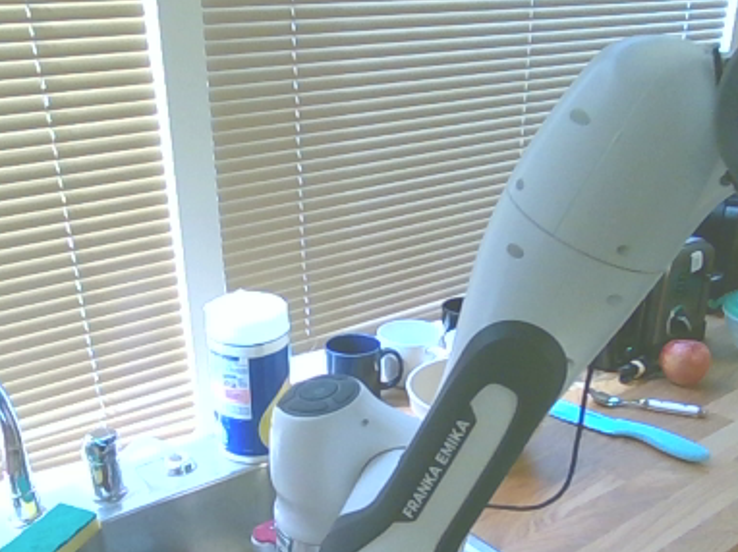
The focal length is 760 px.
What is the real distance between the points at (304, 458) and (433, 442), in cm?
15.4
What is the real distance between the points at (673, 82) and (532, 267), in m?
0.118
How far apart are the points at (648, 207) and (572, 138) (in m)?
0.055
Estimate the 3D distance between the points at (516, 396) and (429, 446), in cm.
6.4
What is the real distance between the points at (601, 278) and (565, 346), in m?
0.044
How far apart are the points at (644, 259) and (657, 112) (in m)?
0.081
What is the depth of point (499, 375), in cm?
44.8
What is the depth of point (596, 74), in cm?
41.2
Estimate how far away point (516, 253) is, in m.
0.454
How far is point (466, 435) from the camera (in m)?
0.466
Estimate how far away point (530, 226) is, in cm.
44.7
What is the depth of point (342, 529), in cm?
53.2
